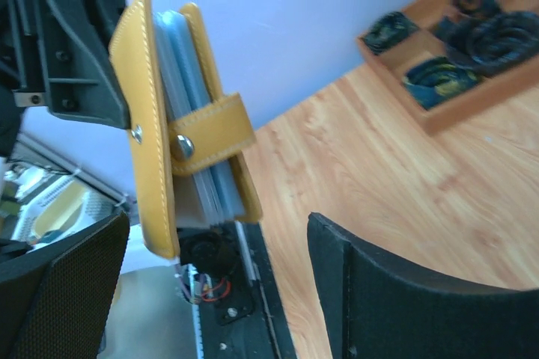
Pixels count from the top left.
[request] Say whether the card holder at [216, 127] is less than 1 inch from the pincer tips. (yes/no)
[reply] no
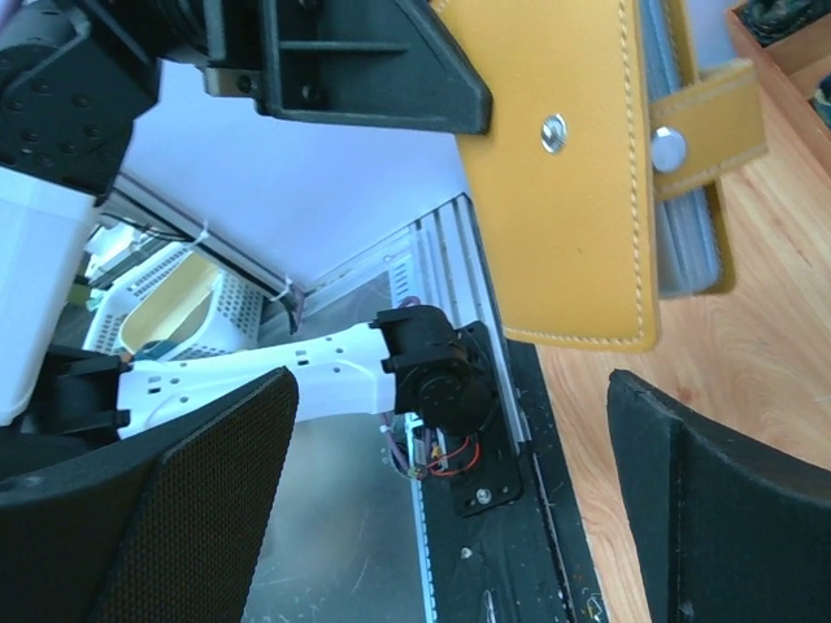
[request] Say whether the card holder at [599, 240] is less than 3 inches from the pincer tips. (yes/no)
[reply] yes
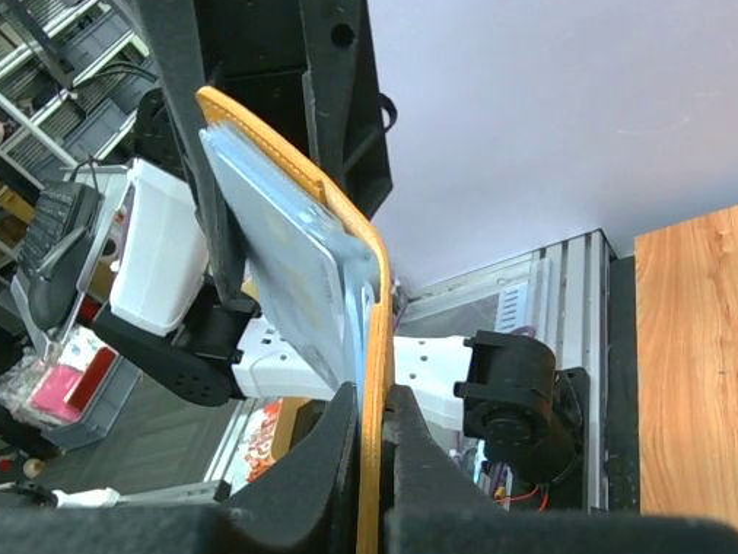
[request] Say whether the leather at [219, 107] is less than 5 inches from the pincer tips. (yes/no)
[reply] yes
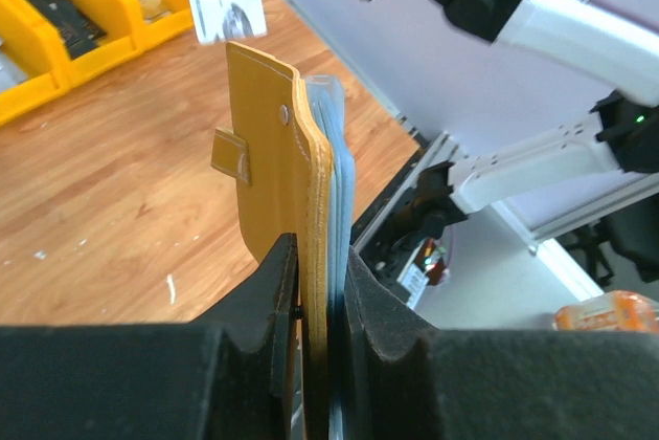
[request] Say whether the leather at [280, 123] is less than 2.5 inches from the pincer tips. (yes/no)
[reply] yes
